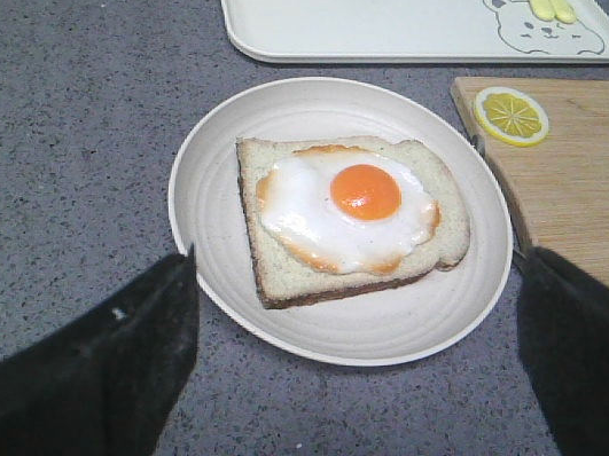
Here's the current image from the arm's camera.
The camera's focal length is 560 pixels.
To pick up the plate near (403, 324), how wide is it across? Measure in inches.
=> 7.7 inches
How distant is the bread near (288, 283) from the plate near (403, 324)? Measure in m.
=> 0.067 meters
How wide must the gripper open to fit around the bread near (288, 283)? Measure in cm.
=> 13.5 centimeters
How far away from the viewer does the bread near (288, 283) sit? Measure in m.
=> 0.291 meters
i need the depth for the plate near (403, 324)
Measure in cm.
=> 30.5 centimeters
